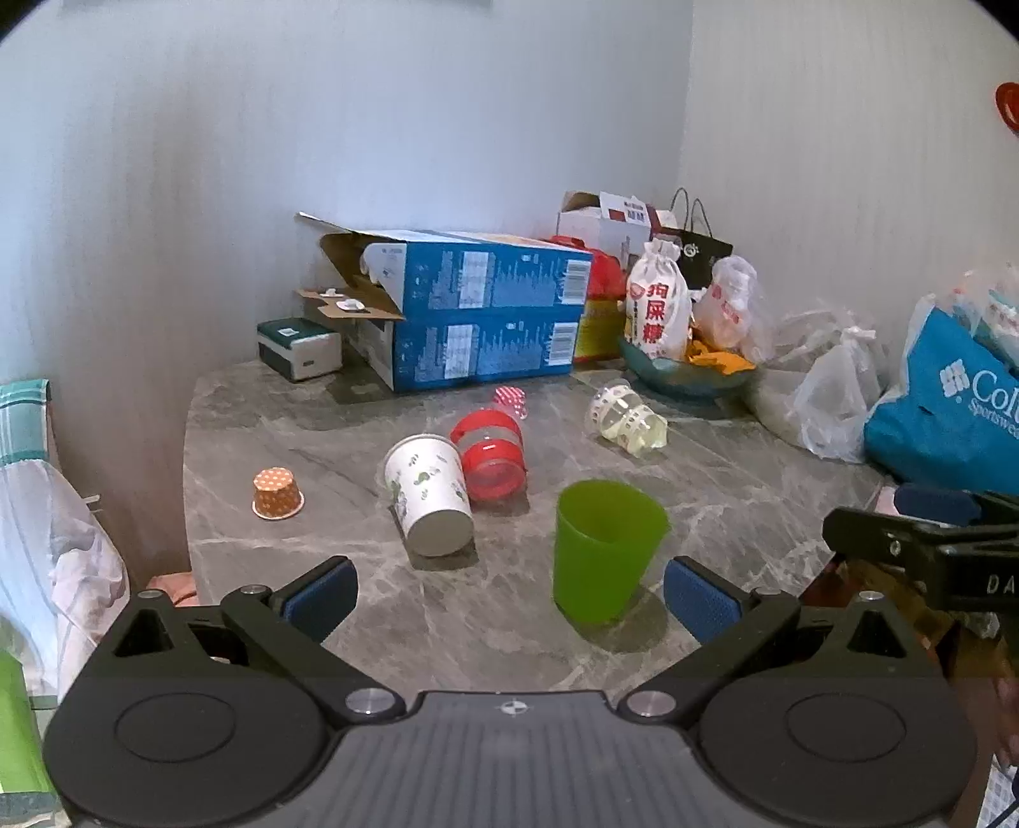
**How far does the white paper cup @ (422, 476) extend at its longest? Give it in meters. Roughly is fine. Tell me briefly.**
Estimated 0.10m.

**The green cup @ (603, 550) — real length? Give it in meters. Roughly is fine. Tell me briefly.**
Estimated 0.10m.

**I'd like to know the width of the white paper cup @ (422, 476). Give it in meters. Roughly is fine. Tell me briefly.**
0.06m

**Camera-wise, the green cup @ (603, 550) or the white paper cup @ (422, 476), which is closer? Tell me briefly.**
The green cup is nearer the lens.

